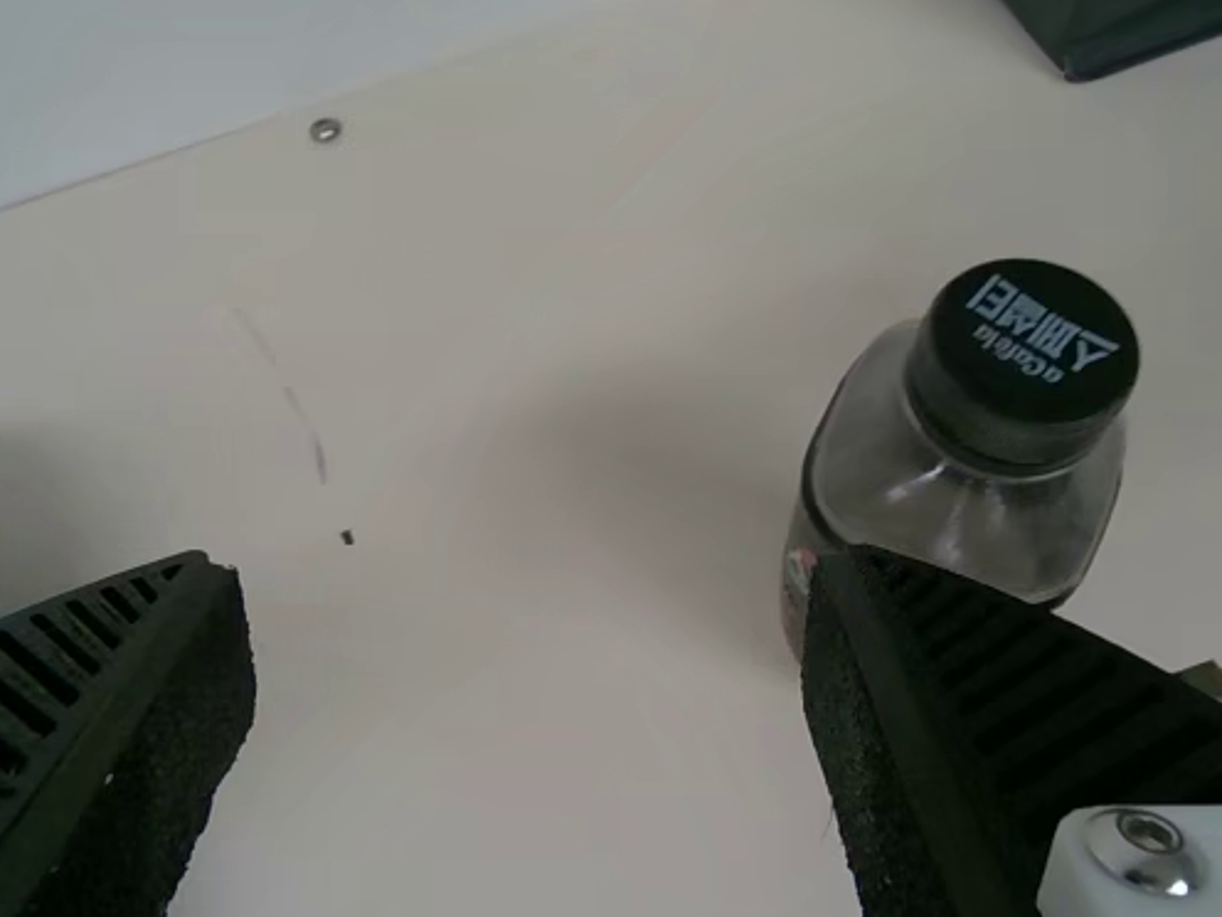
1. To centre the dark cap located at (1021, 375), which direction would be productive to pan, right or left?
Right.
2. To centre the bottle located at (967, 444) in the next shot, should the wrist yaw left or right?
Right.
